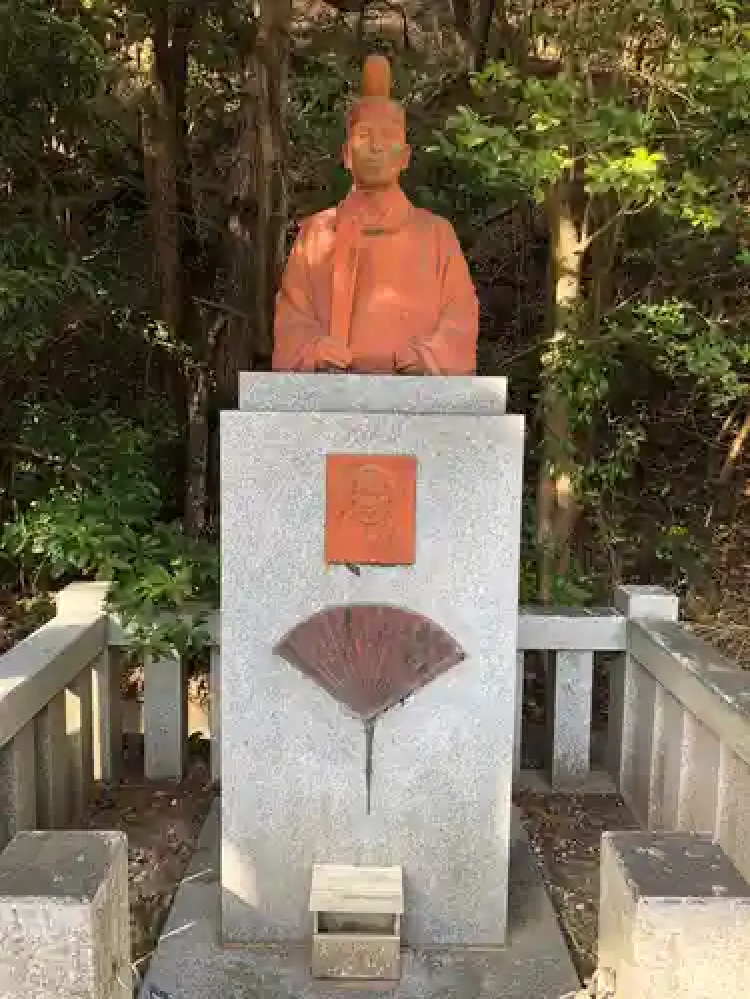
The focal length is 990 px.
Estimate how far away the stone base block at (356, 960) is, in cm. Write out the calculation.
Edges: (311, 956), (400, 956)
True size ≈ 24.3 cm
Size in the image = 400 − 311 = 89 px
Distance from the camera = focal length × true size / size in the image = 990 × 24.3 / 89 = 270.3 cm
